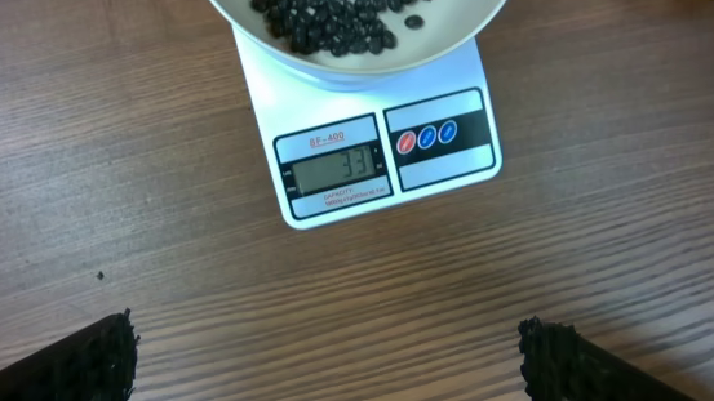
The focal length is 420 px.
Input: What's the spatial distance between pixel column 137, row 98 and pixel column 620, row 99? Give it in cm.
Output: 34.5 centimeters
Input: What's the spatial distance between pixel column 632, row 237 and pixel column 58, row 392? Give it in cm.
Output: 35.4 centimeters
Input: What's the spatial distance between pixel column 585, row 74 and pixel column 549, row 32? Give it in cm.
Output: 4.1 centimeters
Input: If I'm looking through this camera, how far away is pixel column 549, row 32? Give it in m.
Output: 0.308 meters
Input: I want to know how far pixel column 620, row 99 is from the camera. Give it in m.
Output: 0.315 meters
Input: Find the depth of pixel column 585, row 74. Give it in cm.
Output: 31.2 centimeters
